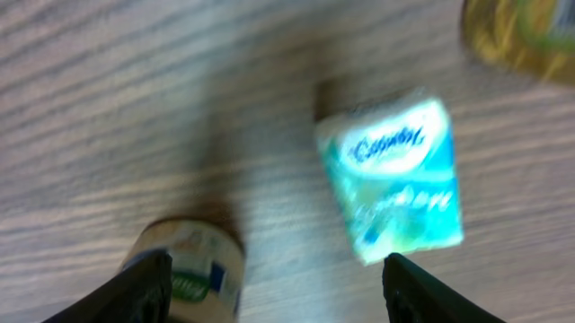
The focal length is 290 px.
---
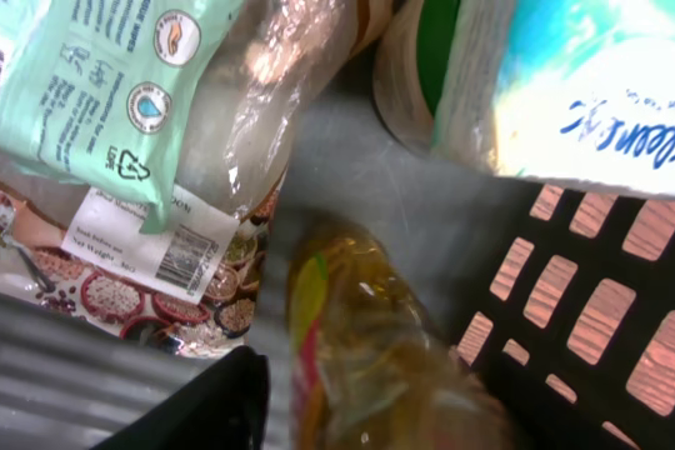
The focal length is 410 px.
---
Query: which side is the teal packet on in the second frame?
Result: left
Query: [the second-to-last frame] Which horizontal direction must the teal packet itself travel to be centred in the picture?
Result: left
